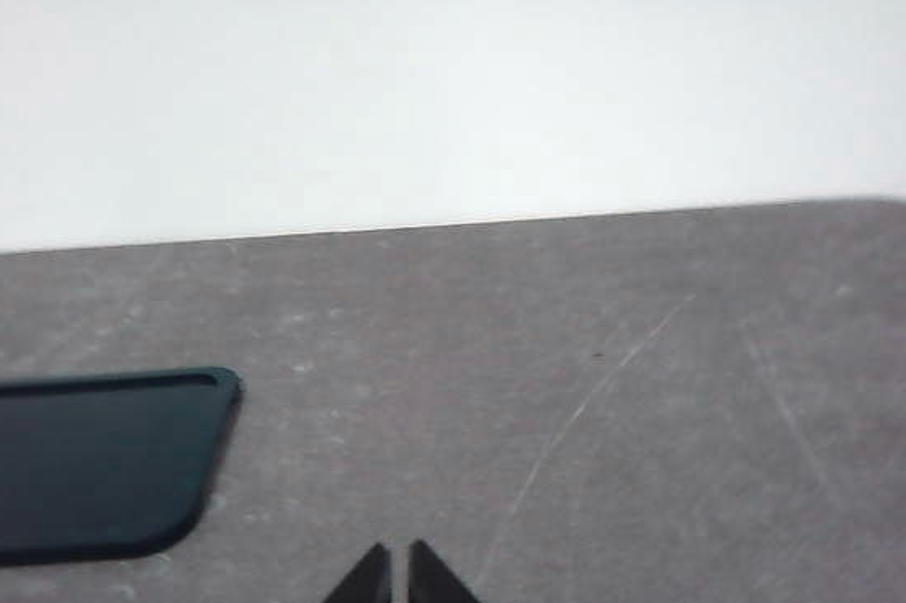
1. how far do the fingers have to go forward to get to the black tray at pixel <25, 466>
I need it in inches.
Approximately 9.6 inches.
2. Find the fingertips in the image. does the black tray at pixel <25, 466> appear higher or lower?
Higher.
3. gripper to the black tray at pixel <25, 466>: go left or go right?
Left.
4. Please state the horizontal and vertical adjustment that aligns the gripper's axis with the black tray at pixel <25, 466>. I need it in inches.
7.7 inches to the left, then 4.2 inches down.
